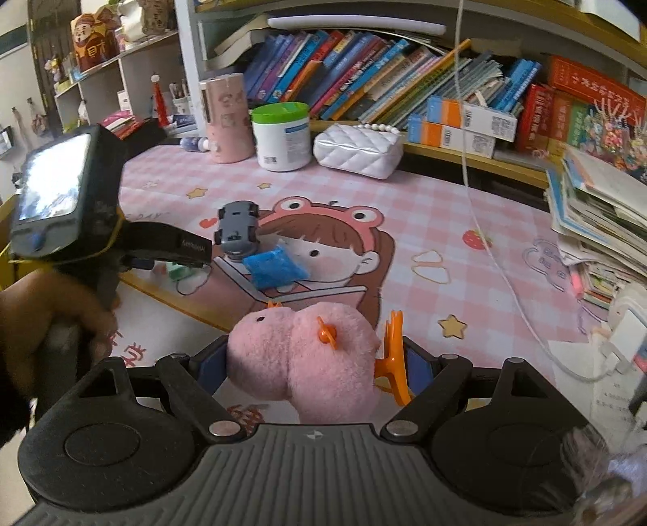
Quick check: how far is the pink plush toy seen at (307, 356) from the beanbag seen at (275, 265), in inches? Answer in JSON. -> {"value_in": 6.9}
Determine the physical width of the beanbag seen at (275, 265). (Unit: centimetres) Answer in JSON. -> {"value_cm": 4.6}
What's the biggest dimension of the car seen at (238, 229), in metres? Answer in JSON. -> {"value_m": 0.064}
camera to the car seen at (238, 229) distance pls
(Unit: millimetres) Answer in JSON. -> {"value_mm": 294}
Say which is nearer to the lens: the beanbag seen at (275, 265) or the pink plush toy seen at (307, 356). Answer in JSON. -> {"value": "pink plush toy"}
